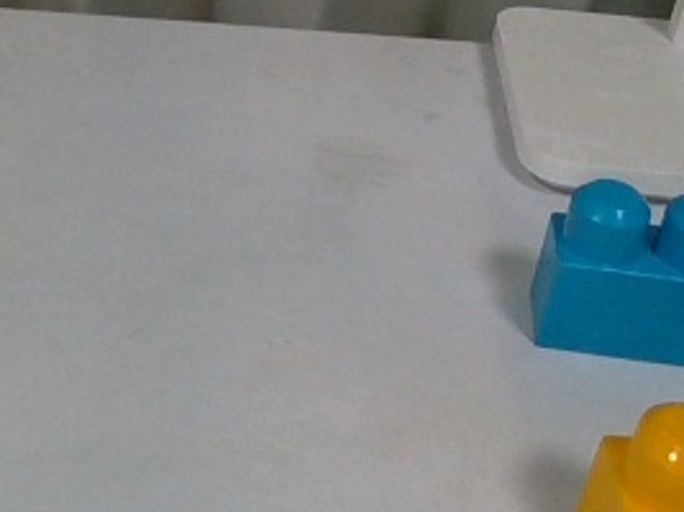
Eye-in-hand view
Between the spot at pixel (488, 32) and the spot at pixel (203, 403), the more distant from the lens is the spot at pixel (488, 32).
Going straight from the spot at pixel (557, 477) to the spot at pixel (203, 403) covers eleven centimetres.
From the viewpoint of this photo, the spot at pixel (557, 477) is thirty-three centimetres away.
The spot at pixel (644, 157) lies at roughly forty-six centimetres from the camera.
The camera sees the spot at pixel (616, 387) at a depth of thirty-six centimetres.
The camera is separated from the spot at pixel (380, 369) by thirty-six centimetres.
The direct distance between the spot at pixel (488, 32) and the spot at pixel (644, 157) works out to twenty-one centimetres.
